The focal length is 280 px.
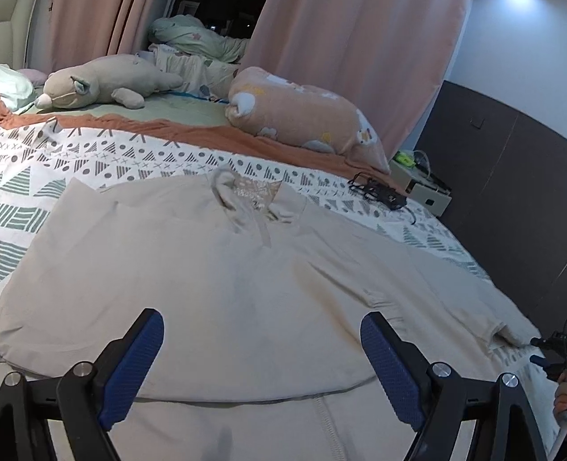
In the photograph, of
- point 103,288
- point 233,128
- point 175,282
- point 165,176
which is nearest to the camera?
point 103,288

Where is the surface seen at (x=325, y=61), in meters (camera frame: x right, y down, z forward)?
(0.222, -0.828, 1.165)

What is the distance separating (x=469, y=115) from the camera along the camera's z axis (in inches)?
53.33

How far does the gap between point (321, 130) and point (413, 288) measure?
0.629 m

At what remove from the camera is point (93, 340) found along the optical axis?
0.173 metres

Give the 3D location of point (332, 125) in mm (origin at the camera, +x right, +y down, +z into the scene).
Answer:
(171, -357, 881)

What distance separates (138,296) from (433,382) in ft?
0.812

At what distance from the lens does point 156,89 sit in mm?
942

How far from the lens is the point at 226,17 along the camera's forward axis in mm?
1471

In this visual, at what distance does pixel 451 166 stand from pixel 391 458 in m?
1.764

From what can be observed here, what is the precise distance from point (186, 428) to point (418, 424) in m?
0.168

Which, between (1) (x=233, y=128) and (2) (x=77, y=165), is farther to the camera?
(1) (x=233, y=128)

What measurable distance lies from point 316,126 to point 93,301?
2.700ft

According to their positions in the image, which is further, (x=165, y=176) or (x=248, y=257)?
(x=165, y=176)

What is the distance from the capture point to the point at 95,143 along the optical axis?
1.499 ft

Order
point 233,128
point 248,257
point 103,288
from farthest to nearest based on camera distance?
point 233,128, point 248,257, point 103,288

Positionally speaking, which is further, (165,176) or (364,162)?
(364,162)

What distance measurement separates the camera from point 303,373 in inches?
8.75

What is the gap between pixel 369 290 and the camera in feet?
1.192

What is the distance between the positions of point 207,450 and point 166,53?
1.497 meters

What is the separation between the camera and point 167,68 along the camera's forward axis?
1092 millimetres

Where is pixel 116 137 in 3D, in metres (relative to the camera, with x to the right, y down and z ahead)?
(-0.354, -0.204, 0.488)

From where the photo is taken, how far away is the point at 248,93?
0.813 metres
